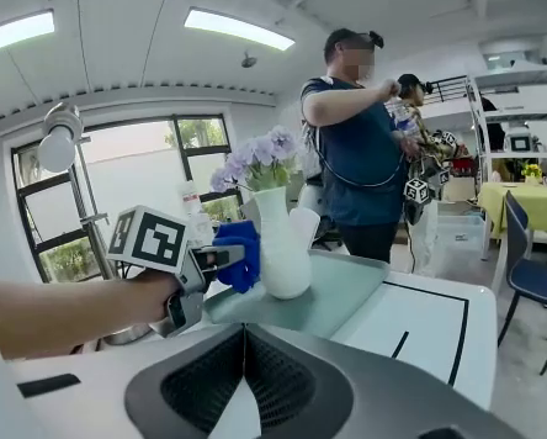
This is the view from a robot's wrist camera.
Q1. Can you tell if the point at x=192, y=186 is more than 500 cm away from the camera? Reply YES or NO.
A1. NO

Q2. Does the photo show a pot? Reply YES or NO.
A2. YES

